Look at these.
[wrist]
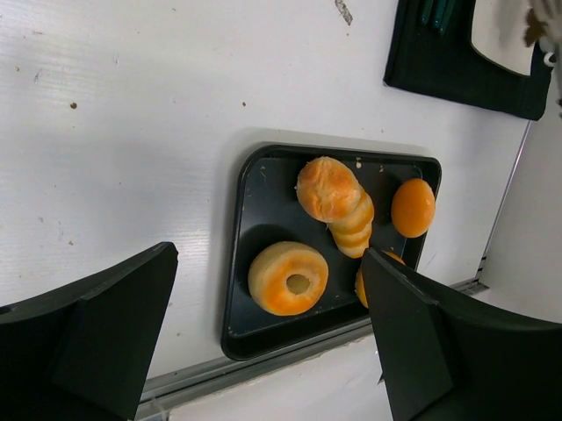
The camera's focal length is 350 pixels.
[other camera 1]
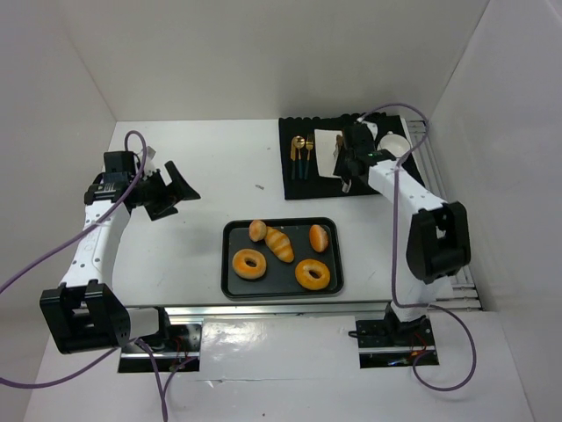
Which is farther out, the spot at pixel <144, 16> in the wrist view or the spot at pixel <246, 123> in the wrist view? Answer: I think the spot at pixel <246, 123> in the wrist view.
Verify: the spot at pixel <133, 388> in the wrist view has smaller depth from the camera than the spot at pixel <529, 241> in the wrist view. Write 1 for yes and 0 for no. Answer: 1
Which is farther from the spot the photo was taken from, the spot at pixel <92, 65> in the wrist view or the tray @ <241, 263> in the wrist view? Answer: It would be the tray @ <241, 263> in the wrist view.
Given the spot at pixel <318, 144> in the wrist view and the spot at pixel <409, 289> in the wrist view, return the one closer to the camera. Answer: The nearer one is the spot at pixel <409, 289> in the wrist view.
